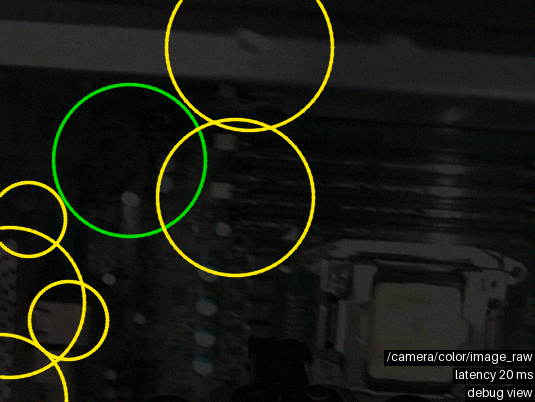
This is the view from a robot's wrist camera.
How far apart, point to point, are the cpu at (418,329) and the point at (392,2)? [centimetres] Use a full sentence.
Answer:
The Euclidean distance from the cpu at (418,329) to the point at (392,2) measures 18.4 cm.
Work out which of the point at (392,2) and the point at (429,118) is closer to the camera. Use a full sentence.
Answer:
Between the point at (392,2) and the point at (429,118), the one more in the foreground is the point at (392,2).
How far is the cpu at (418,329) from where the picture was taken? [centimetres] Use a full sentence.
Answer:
The cpu at (418,329) sits 23.0 cm from the camera.
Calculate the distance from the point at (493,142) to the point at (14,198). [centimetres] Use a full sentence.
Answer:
A straight line from the point at (493,142) to the point at (14,198) would be 19.9 cm long.
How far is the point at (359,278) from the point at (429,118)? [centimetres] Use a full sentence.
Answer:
A straight line from the point at (359,278) to the point at (429,118) would be 7.7 cm long.
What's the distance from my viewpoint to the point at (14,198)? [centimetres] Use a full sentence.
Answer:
The photo places the point at (14,198) at a depth of 14.7 cm.
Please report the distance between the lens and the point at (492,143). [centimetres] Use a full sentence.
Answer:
Relative to the camera, the point at (492,143) sits at a depth of 23.0 cm.
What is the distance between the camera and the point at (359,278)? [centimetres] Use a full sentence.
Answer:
Relative to the camera, the point at (359,278) sits at a depth of 22.9 cm.
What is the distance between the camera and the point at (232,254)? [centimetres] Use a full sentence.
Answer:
In camera coordinates, the point at (232,254) has a depth of 23.2 cm.
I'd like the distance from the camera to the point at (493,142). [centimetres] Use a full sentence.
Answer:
The camera sees the point at (493,142) at a depth of 23.0 cm.
